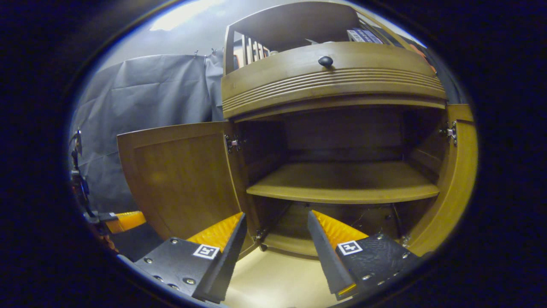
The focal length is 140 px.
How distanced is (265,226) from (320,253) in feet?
1.685

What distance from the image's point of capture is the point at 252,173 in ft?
1.578

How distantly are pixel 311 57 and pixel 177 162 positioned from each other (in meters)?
0.413

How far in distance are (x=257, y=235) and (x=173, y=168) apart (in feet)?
1.386

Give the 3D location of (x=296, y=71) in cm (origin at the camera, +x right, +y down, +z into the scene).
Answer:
(5.0, -22.2, 25.5)

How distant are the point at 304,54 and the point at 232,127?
0.313 metres

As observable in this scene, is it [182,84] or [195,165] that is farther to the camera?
[182,84]

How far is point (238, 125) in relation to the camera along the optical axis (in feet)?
1.394

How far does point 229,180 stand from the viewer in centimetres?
40.0

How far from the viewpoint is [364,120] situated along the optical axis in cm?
50.7

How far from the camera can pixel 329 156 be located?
2.099 feet

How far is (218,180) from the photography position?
366mm

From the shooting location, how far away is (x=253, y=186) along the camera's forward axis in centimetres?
46.1

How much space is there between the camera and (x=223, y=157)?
38.2 cm

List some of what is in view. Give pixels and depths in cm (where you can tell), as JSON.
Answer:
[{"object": "wooden shoe cabinet", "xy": [333, 81]}, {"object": "dark knob", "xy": [326, 61], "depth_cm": 20.1}, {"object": "inner shelf", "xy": [346, 183]}]

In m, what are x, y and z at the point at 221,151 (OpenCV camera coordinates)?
(-0.152, -0.021, 0.378)

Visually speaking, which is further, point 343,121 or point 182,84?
point 182,84

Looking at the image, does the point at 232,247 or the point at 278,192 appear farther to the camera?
the point at 278,192
